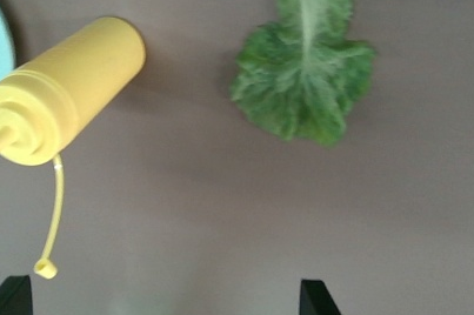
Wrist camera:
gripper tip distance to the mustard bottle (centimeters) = 18
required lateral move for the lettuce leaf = right
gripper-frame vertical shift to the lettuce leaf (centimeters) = up: 8
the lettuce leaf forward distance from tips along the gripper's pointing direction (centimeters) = 23
